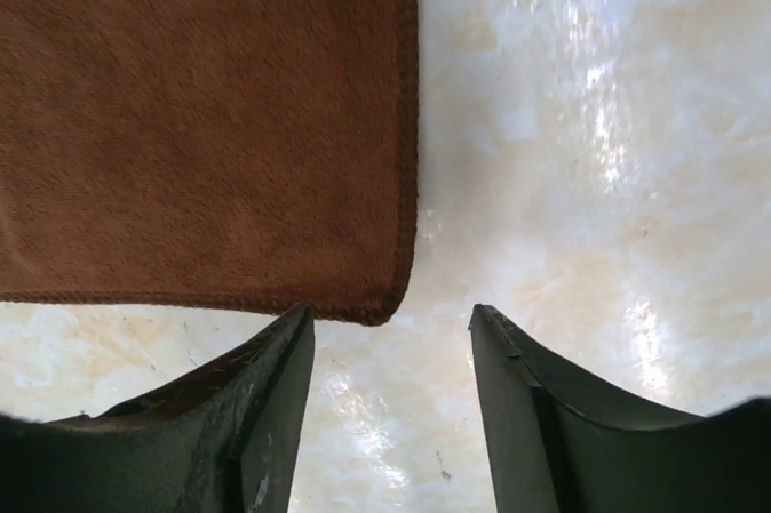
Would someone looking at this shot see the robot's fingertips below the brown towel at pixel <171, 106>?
yes
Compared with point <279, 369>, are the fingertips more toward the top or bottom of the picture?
top
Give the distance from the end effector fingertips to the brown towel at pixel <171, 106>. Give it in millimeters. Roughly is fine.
96 mm
